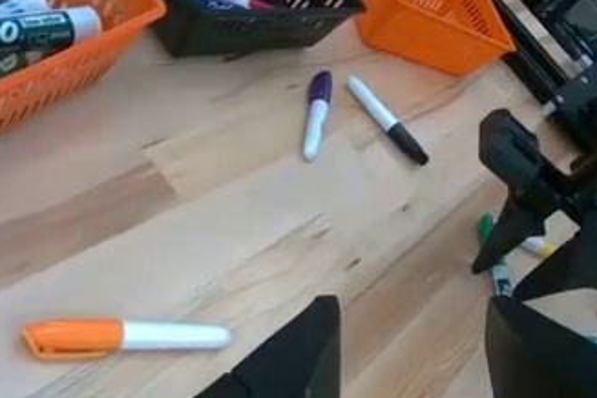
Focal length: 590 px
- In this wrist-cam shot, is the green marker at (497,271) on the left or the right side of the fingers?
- Right
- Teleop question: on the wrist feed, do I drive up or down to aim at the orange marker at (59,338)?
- Down
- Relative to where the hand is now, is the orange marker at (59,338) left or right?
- Left
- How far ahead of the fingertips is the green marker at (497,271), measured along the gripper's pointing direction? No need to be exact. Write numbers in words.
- Three hundred twelve millimetres
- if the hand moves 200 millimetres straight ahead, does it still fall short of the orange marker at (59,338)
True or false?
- False
